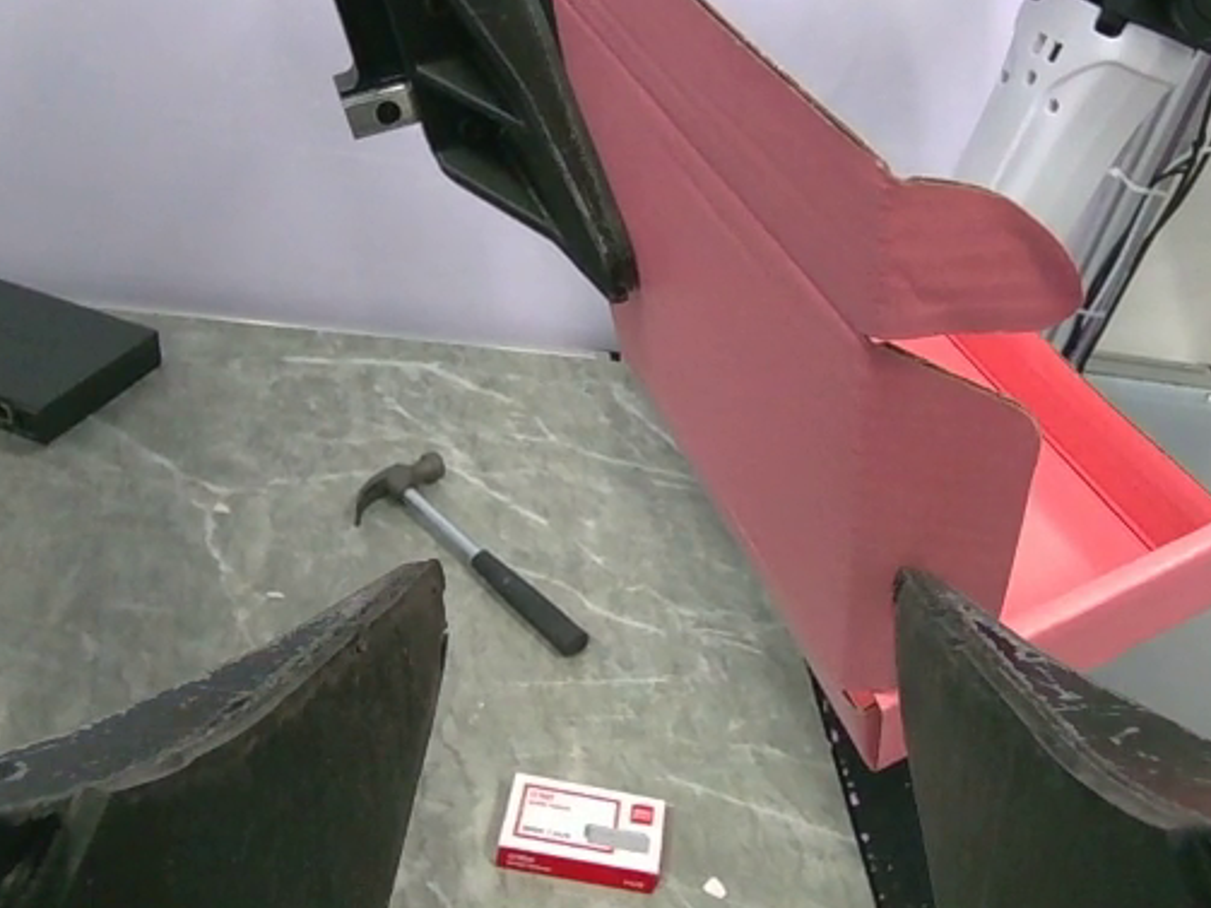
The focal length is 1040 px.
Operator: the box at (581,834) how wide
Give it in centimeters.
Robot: 4.0 centimeters
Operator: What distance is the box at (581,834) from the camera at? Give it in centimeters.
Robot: 44.3 centimeters
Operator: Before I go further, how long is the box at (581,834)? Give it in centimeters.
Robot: 6.8 centimeters
